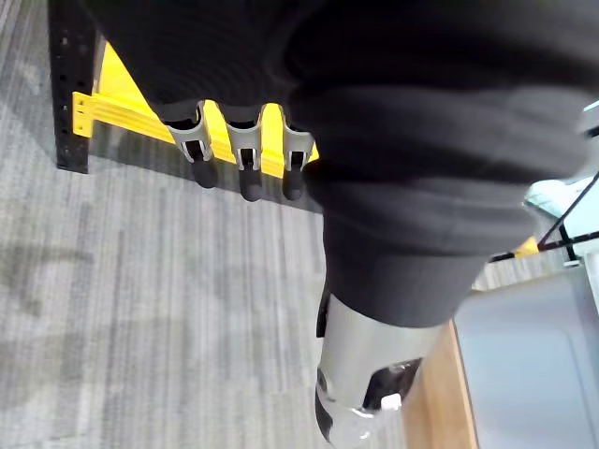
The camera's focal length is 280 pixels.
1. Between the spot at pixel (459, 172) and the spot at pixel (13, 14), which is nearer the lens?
The spot at pixel (459, 172)
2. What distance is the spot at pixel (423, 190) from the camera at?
2.2 inches
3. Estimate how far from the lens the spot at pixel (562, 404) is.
23.1 inches
